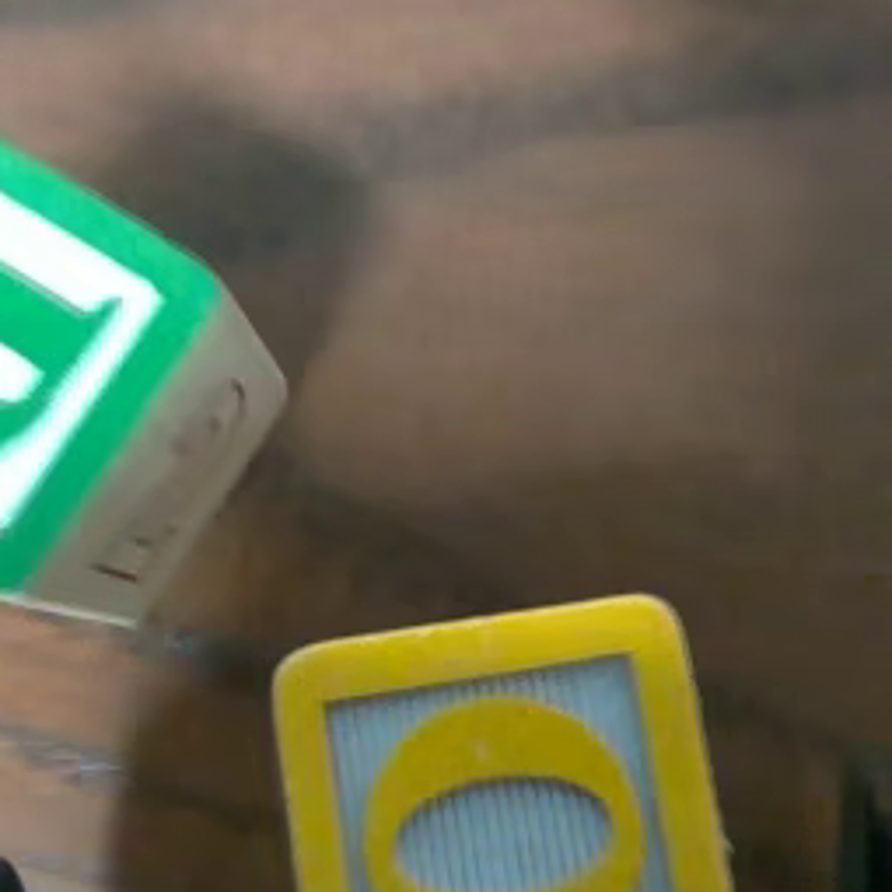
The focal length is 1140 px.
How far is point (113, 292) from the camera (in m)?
0.089
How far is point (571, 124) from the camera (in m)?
0.120
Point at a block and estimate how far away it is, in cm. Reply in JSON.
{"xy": [491, 739], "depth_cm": 8.0}
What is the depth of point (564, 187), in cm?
11.9
